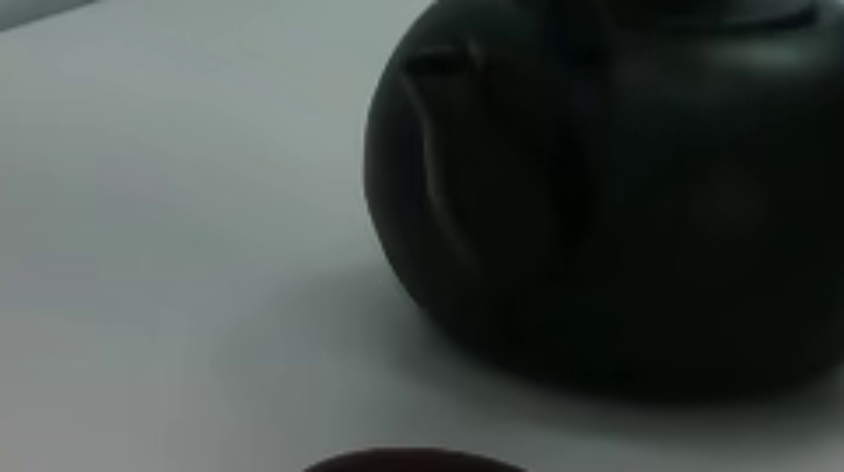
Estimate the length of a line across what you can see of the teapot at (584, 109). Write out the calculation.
True size ≈ 11.6 cm
Edge pixels: (367, 207), (827, 0)
Apparent size = sqrt((827 - 367)^2 + (207 - 0)^2) = 504 px
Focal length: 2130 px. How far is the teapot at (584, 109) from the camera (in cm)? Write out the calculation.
Distance from the camera = focal length * true size / apparent size = 2130 * 11.6 / 504 = 49.0 cm
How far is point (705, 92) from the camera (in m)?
0.46
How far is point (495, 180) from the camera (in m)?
0.44
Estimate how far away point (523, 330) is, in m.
0.47
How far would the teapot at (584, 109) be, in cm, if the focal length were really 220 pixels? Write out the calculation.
Distance from the camera = focal length * true size / apparent size = 220 * 11.6 / 504 = 5.1 cm
